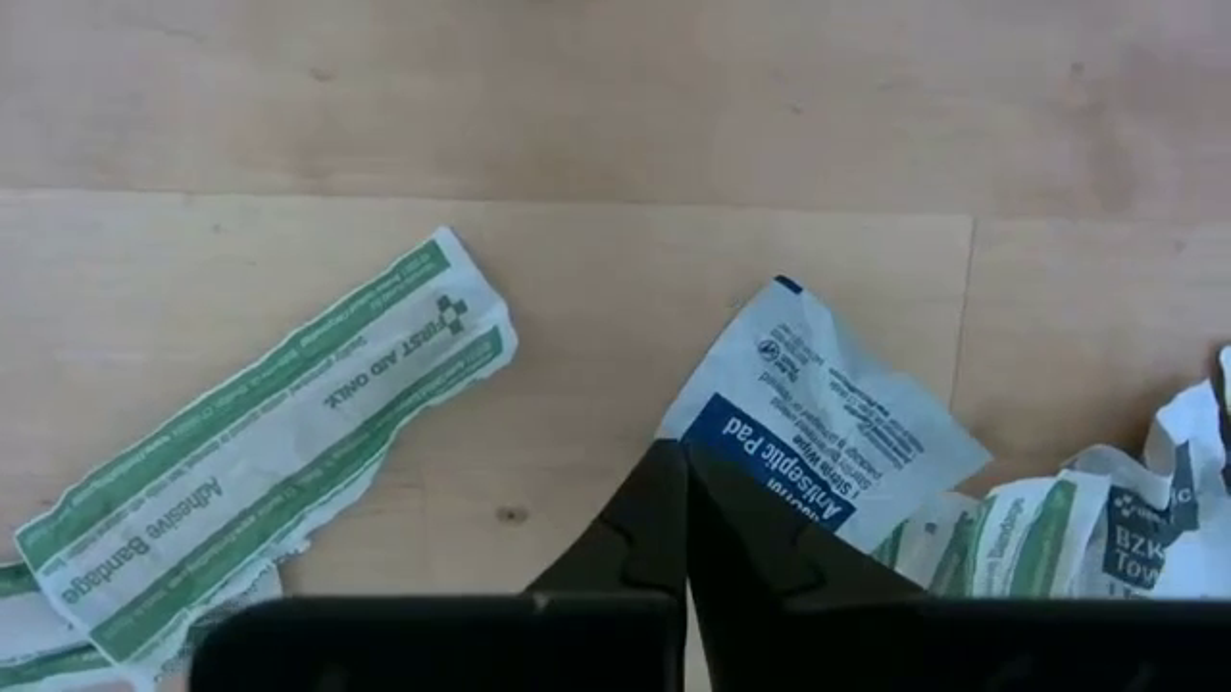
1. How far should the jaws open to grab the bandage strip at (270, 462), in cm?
I'd put it at 2.9 cm.
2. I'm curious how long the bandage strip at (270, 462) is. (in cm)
I'd put the bandage strip at (270, 462) at 8.7 cm.
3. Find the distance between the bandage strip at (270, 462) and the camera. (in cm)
10.2 cm or so.
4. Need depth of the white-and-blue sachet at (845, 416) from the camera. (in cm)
Estimated at 11.6 cm.
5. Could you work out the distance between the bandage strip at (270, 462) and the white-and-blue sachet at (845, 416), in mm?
101 mm or so.
